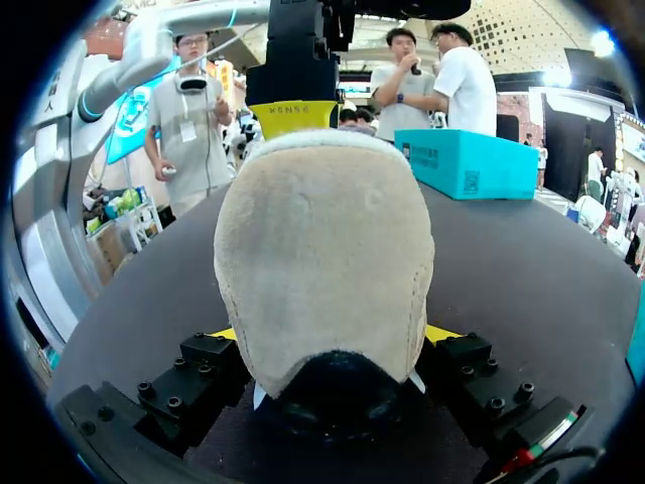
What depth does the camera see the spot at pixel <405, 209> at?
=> It's 5.5 cm away.
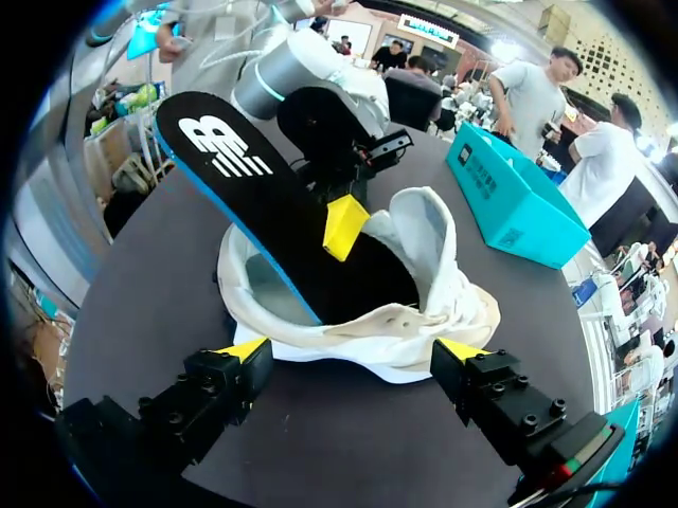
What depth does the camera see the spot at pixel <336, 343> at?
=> It's 13.2 cm away.
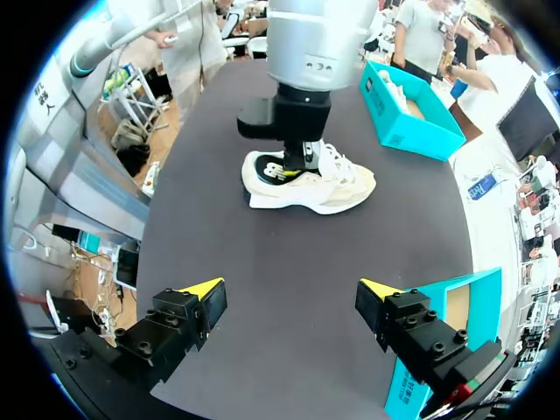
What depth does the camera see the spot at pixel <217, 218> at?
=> It's 38.8 cm away.
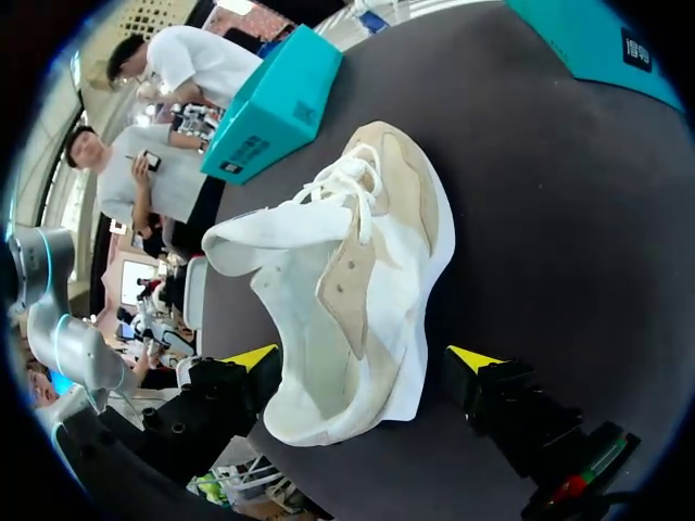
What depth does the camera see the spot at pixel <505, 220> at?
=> It's 15.8 cm away.
